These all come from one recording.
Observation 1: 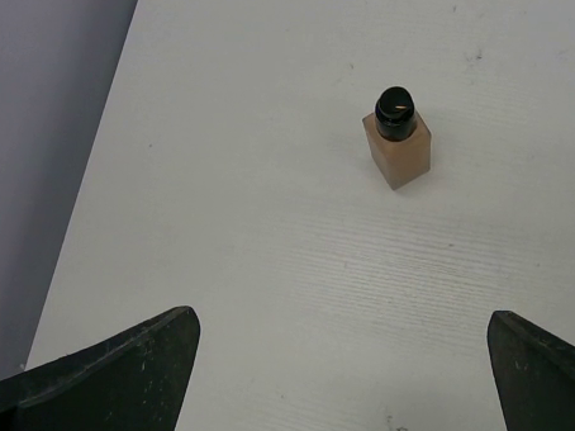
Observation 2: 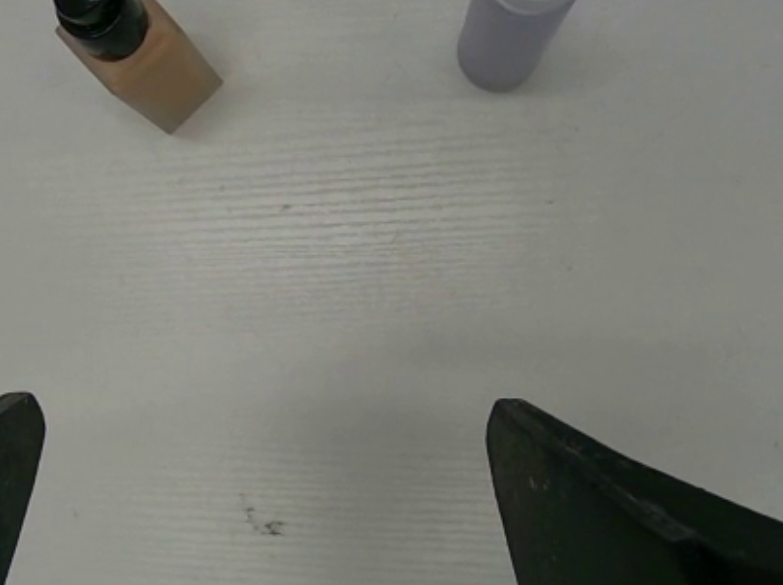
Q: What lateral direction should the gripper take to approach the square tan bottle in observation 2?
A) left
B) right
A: A
